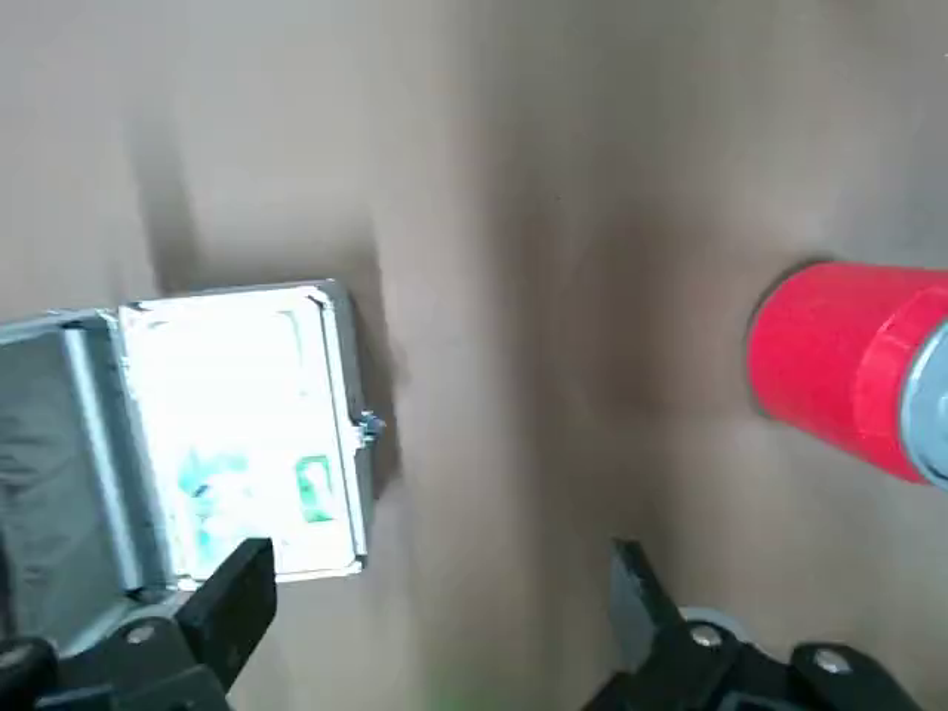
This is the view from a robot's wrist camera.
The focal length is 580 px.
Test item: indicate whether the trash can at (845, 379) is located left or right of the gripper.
Going by the photo, right.
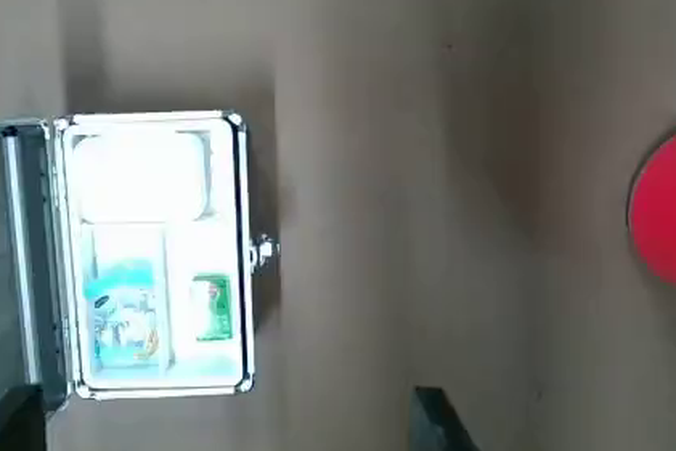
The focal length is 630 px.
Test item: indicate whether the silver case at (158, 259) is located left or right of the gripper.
Going by the photo, left.
